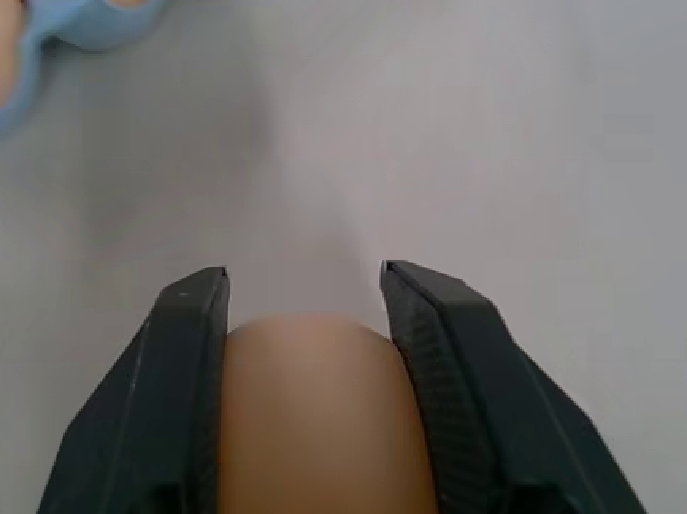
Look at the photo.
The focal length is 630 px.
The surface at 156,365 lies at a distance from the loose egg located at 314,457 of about 2.1 cm.
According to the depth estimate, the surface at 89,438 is 6.0 cm from the camera.
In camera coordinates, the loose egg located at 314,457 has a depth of 7.2 cm.
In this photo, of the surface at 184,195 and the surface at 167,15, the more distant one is the surface at 167,15.
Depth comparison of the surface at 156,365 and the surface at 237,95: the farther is the surface at 237,95.
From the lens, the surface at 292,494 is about 6.9 cm away.
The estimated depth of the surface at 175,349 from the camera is 6.8 cm.
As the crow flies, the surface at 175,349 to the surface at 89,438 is 1.3 cm.
